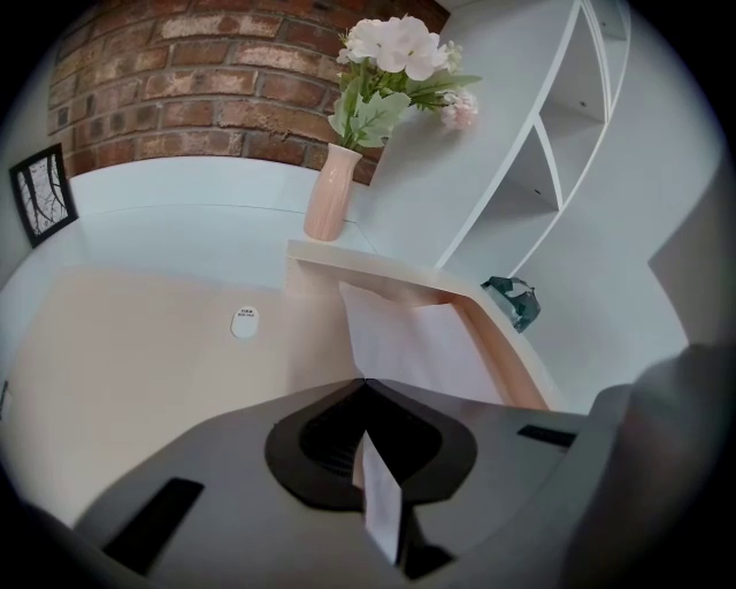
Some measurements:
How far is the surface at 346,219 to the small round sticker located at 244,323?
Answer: around 288 mm
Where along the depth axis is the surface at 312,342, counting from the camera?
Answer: around 129 mm
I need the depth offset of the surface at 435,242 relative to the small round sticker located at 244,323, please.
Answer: around 68 mm
